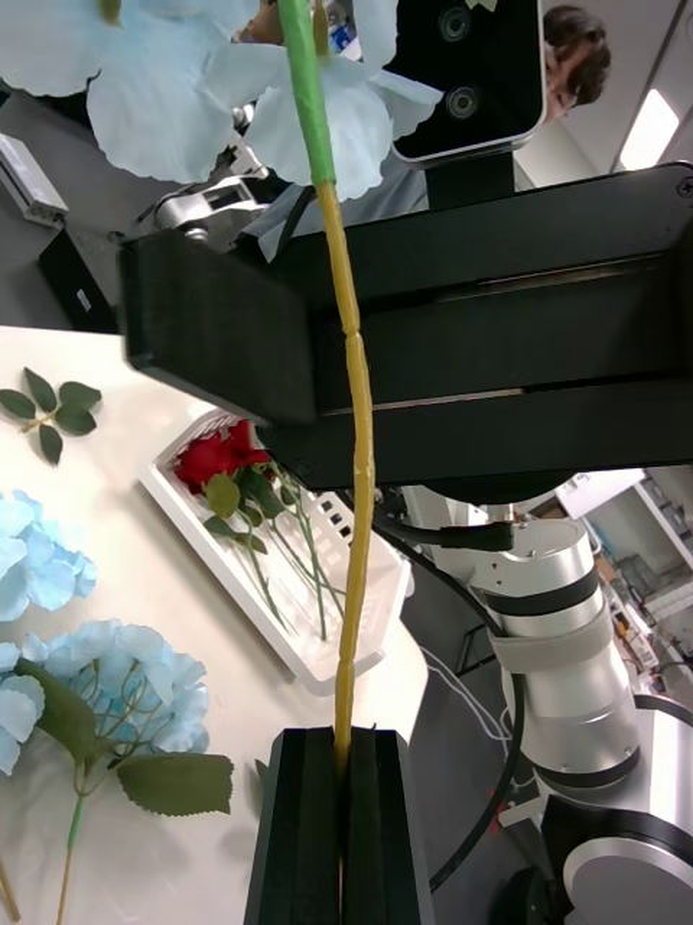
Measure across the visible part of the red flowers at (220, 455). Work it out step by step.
Physical size ~ 10.3 cm
Edges: (176, 476), (251, 441)
Apparent size = sqrt((251 - 176)**2 + (476 - 441)**2) = 83 px
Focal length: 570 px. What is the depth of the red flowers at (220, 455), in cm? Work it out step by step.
Depth = focal length * physical size / apparent size = 570 * 10.3 / 83 = 70.7 cm
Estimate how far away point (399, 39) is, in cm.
15.1
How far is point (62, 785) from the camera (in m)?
0.407
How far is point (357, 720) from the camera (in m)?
0.747
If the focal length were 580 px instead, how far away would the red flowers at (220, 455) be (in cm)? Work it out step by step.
Depth = focal length * physical size / apparent size = 580 * 10.3 / 83 = 72.0 cm
